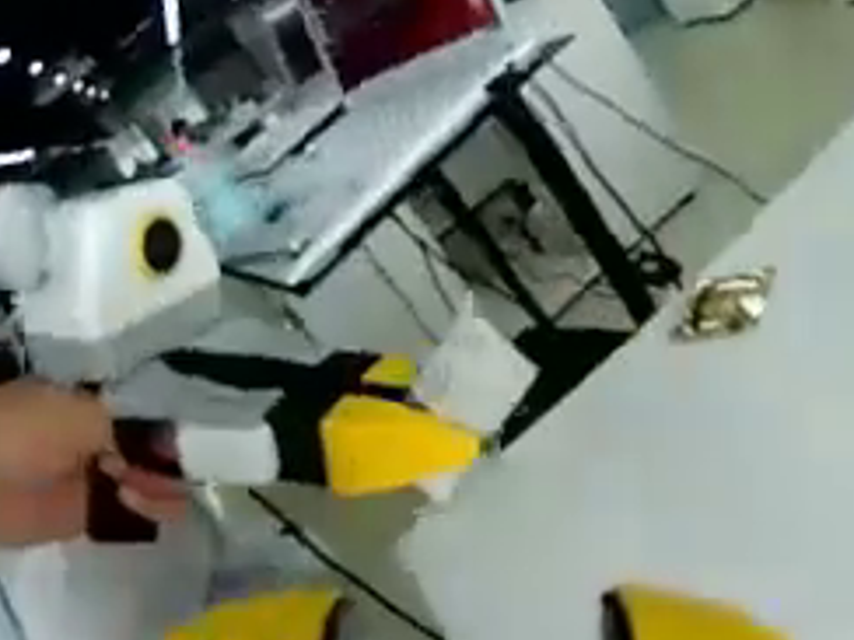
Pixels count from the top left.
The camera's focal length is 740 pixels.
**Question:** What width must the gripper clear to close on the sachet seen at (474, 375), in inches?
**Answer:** About 1.2 in.

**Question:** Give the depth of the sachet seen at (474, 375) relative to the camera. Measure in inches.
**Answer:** About 8.6 in.

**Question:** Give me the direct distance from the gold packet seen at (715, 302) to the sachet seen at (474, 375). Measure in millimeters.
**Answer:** About 292 mm.

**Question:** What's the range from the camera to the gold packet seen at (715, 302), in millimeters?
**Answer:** About 462 mm.

